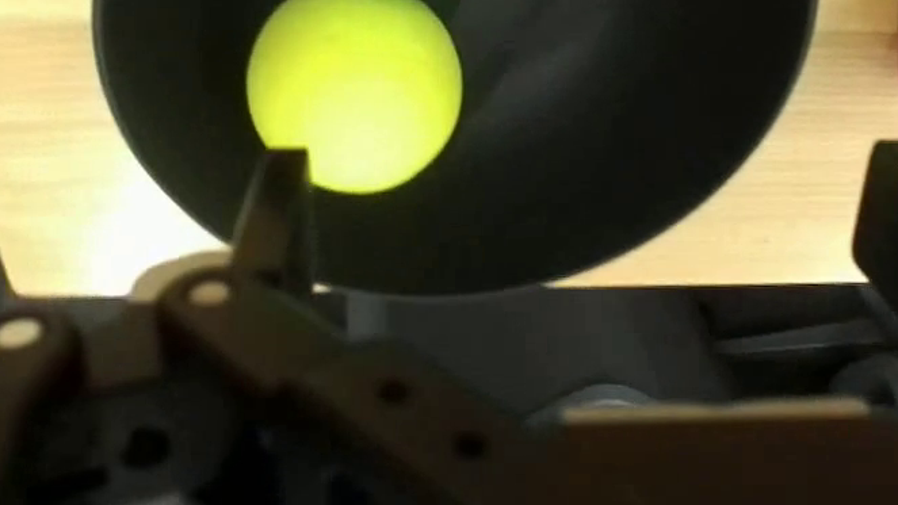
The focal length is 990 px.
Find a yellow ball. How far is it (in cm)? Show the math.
Location: (351, 69)
Edge pixels: (271, 17), (441, 149)
Apparent size = √((441 − 271)² + (149 − 17)²) = 215 px
True size ≈ 5.5 cm
Depth = focal length × true size / apparent size = 990 × 5.5 / 215 = 25.3 cm
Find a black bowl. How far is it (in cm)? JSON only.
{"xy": [629, 18], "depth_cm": 28.5}
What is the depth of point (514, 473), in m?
0.08
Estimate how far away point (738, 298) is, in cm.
159.2
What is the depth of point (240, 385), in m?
0.10
